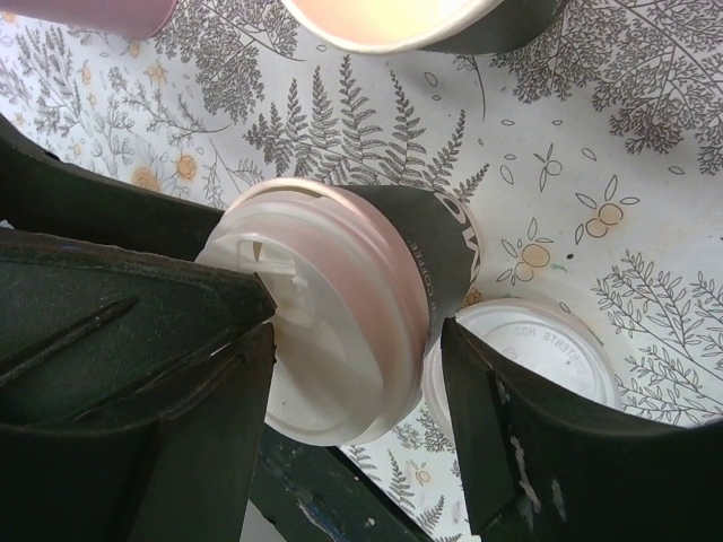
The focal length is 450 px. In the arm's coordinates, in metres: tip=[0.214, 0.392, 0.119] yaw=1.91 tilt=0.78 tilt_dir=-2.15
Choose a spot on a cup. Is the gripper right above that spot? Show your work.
Cup: pixel (365, 268)
Where the gripper would land: (357, 332)
Error right in the image ≈ 0.009 m
Error up in the image ≈ 0.026 m
Image right, in the arm's axes = (cos(yaw), sin(yaw)) = (cos(1.91), sin(1.91)) = (-0.333, 0.943)
Image up, in the arm's axes = (-sin(yaw), cos(yaw)) = (-0.943, -0.333)
Move = error right × image right + error up × image up = 0.009 × (-0.333, 0.943) + 0.026 × (-0.943, -0.333) = (-0.028, 0.000) m
Goal = tip + move = (0.214, 0.392) + (-0.028, 0.000) = (0.186, 0.392) m
Distance to move = √((-0.028)² + 0.000²) = 0.028 m
Lined up (within 0.02 m)? 0.028 ≥ 0.02, so no
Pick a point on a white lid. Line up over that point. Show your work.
White lid: pixel (536, 335)
Where the gripper would land: (357, 332)
Error right in the image ≈ 0.043 m
Error up in the image ≈ -0.027 m
Image right, in the arm's axes = (cos(yaw), sin(yaw)) = (cos(1.91), sin(1.91)) = (-0.333, 0.943)
Image up, in the arm's axes = (-sin(yaw), cos(yaw)) = (-0.943, -0.333)
Move = error right × image right + error up × image up = 0.043 × (-0.333, 0.943) + (-0.027) × (-0.943, -0.333) = (0.011, 0.050) m
Goal = tip + move = (0.214, 0.392) + (0.011, 0.050) = (0.225, 0.442) m
Distance to move = √(0.011² + 0.050²) = 0.051 m
Lined up already (within 0.02 m)? 0.051 ≥ 0.02, so no
